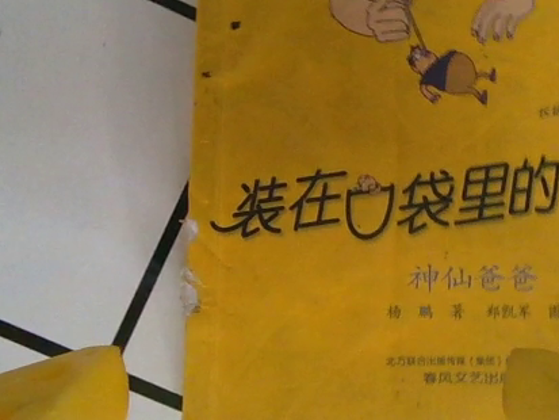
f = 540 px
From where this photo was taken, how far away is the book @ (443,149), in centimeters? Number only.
13.8
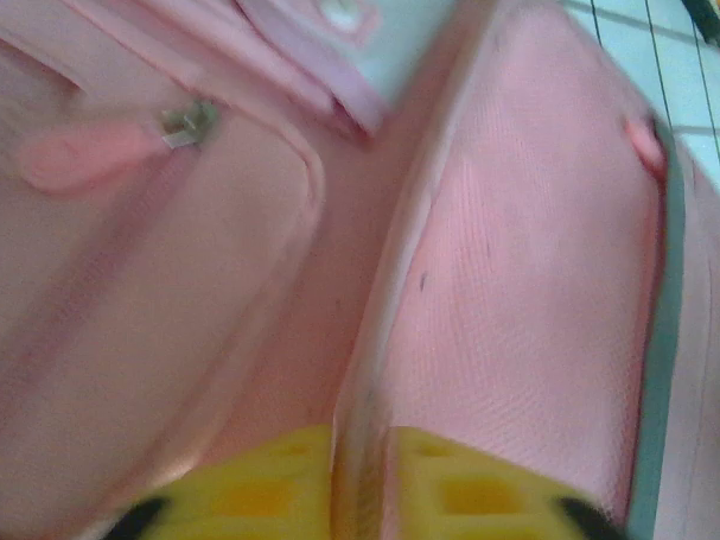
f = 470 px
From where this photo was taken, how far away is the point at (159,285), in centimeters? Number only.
11.2
